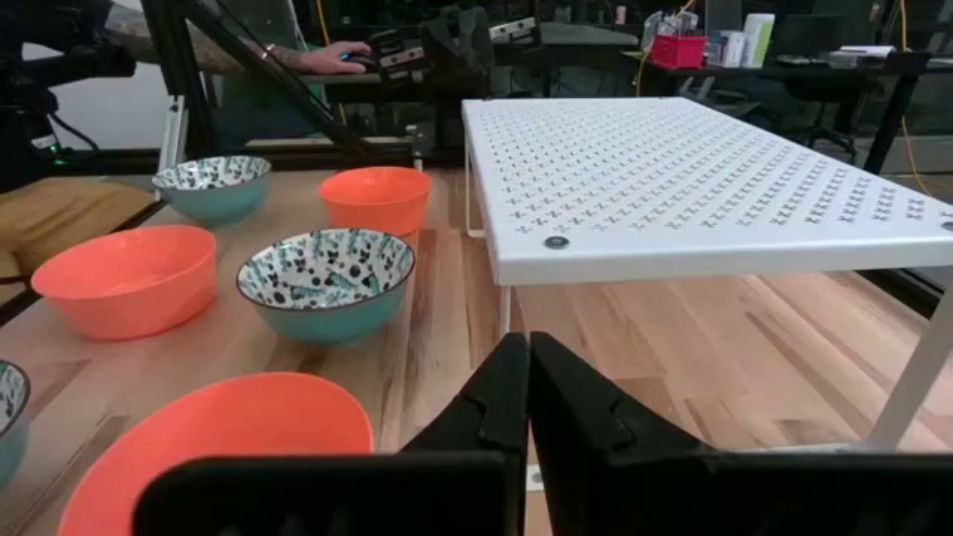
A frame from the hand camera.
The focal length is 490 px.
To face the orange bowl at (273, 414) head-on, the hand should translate 122mm left and 105mm down.
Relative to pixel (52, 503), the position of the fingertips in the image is higher.
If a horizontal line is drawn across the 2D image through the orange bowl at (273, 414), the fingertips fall above it.
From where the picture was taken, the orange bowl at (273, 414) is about 253mm away.
